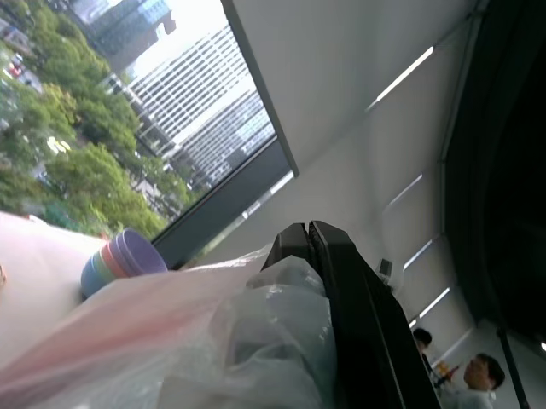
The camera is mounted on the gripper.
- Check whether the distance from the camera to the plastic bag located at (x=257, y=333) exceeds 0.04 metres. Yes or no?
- yes
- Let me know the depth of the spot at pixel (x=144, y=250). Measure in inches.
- I'd say 24.8 inches.
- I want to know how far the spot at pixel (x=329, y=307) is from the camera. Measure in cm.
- Looks like 6.5 centimetres.
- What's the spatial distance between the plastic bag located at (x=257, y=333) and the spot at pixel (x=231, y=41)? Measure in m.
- Around 1.333 metres, point to point.
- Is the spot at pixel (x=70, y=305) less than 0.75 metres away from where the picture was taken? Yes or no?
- yes
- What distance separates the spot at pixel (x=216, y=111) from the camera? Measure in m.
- I'd say 1.382 metres.
